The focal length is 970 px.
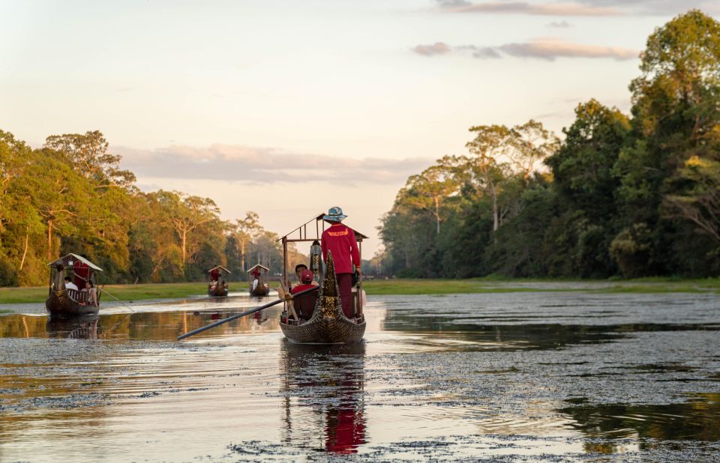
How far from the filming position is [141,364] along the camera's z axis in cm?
1609

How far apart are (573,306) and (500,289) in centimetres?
2685

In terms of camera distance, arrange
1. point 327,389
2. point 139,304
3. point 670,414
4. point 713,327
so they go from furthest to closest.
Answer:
point 139,304 → point 713,327 → point 327,389 → point 670,414

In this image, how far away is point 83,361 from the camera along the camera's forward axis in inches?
661

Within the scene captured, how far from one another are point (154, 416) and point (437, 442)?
10.6 ft

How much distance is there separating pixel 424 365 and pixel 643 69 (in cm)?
6160

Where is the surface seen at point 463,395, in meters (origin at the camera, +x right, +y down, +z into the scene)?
(1.23, 1.96, 11.55)

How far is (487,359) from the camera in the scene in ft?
53.6

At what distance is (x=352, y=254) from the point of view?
61.9 feet

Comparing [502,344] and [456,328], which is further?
[456,328]

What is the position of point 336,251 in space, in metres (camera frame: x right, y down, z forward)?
(-0.45, 0.38, 18.56)

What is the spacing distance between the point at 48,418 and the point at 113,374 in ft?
14.8

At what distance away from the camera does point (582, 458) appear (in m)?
7.74

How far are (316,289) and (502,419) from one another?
412 inches

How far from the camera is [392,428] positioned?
30.2 feet

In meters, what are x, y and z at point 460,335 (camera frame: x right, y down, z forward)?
(2.33, 2.42, 22.61)

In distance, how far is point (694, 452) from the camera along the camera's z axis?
7898mm

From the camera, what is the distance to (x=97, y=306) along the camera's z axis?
37.2m

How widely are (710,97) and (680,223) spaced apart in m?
8.76

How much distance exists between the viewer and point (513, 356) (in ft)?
55.5

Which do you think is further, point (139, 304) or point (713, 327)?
point (139, 304)

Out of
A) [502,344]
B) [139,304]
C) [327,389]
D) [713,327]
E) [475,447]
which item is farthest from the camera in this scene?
[139,304]

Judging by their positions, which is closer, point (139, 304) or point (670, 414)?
point (670, 414)
